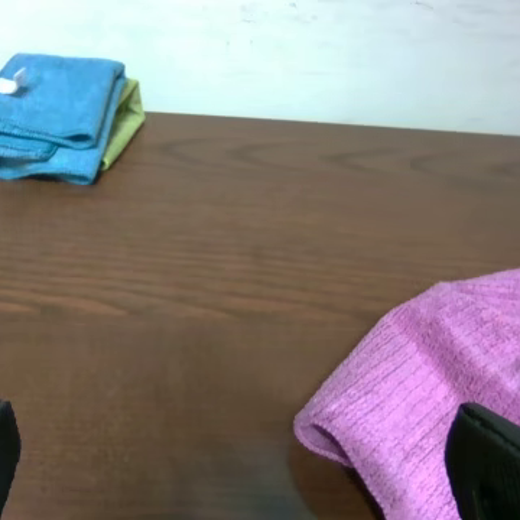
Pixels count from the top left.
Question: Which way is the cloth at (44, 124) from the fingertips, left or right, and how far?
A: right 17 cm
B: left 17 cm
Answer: B

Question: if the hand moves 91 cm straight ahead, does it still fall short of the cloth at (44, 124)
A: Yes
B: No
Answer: B

